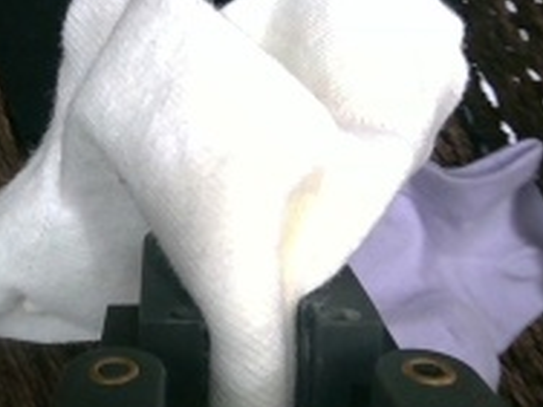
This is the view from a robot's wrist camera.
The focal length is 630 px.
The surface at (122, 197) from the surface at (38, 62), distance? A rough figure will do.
about 13 centimetres

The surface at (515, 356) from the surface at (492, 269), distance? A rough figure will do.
about 4 centimetres

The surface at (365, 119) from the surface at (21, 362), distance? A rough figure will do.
about 17 centimetres

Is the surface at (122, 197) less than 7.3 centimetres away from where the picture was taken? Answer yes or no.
no

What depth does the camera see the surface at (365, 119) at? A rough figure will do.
about 10 centimetres

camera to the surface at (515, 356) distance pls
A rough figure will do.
about 26 centimetres

